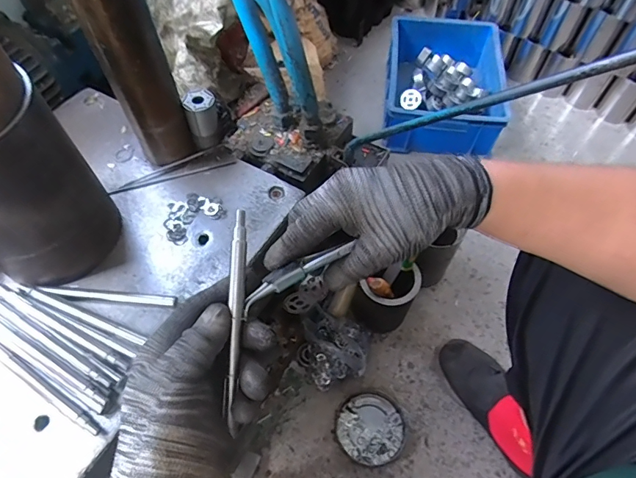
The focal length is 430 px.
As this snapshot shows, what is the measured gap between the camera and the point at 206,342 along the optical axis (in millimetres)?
284

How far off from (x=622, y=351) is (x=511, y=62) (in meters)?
1.20

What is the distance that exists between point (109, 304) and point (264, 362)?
0.38 m

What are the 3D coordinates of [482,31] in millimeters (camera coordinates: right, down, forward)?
(476, -601, 1238)

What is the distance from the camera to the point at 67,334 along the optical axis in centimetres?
41.0

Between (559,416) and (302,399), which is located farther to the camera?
(302,399)

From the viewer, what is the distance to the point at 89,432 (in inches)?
14.70

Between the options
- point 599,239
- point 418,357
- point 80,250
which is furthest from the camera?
point 418,357

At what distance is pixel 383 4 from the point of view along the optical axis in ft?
4.62

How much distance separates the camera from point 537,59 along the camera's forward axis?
1.24 metres

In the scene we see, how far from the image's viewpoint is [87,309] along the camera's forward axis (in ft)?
1.41

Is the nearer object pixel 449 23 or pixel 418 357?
pixel 418 357

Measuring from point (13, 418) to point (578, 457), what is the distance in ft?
1.75

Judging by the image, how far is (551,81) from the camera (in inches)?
14.87

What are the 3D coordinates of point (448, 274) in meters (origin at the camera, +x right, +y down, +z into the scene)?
(0.290, 0.079, 0.951)

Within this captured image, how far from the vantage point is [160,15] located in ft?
2.25

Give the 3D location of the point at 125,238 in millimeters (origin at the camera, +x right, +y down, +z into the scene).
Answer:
(-218, 0, 484)

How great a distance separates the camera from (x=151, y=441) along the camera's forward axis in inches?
9.65

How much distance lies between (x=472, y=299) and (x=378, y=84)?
2.406 ft

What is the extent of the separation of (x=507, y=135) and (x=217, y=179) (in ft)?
2.99

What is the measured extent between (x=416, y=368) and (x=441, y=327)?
4.15 inches

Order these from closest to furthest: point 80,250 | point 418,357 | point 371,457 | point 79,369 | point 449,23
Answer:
point 79,369, point 80,250, point 371,457, point 418,357, point 449,23
